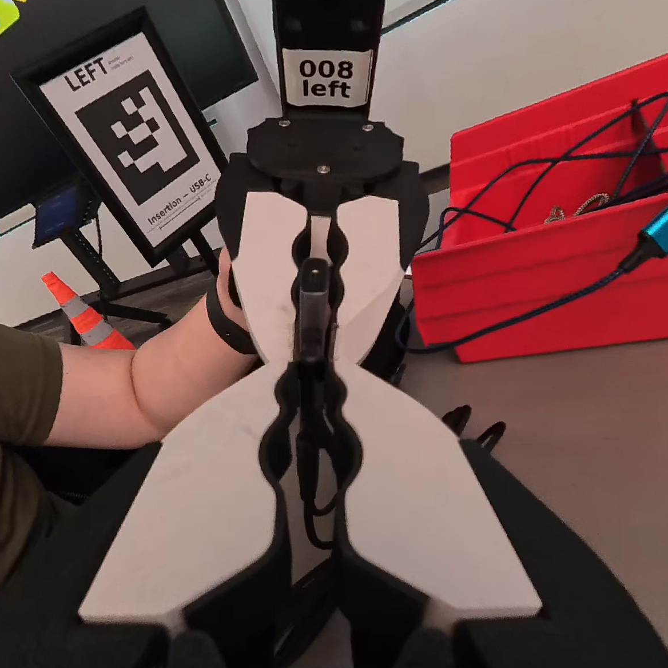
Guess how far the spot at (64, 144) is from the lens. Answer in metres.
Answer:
Approximately 0.707 m.
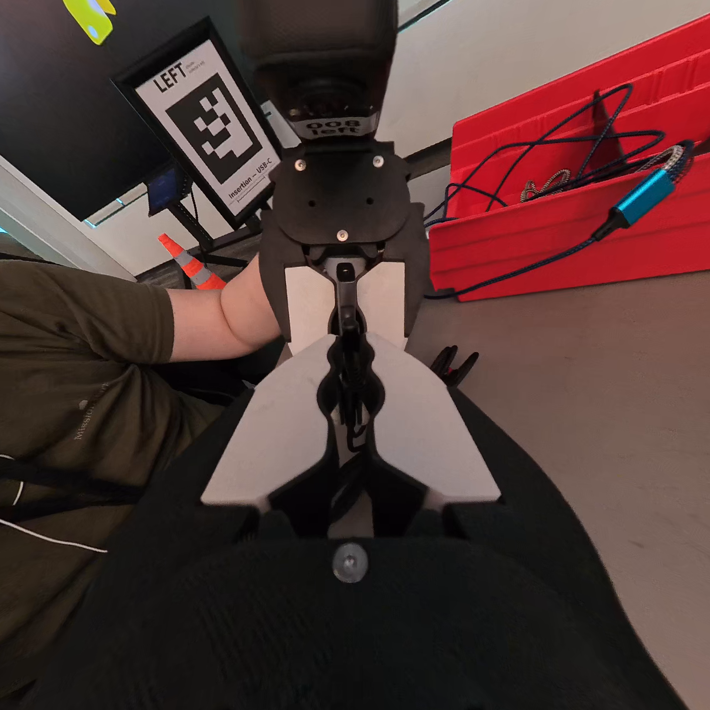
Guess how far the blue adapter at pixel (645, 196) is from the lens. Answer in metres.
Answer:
Approximately 0.162 m.
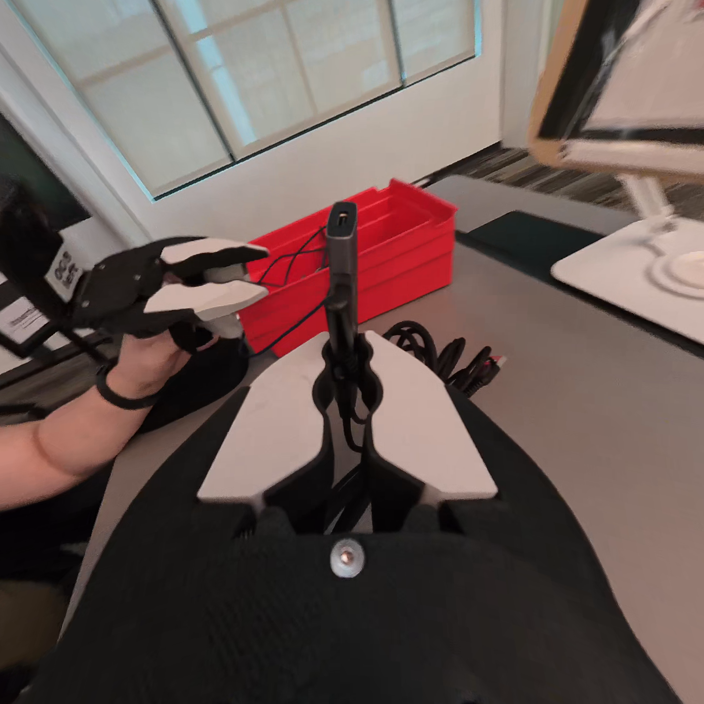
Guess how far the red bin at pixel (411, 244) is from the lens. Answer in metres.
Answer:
Approximately 0.347 m.
